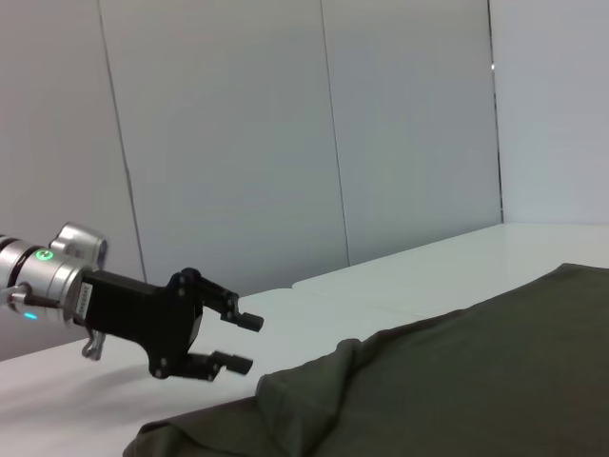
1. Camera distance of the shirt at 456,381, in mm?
499 millimetres
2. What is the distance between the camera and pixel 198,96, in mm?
995 millimetres
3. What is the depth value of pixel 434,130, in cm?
122.8 centimetres
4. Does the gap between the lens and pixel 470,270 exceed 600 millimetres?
yes
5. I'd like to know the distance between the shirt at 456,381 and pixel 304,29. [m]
0.781 metres
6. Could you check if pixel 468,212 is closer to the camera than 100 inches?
yes
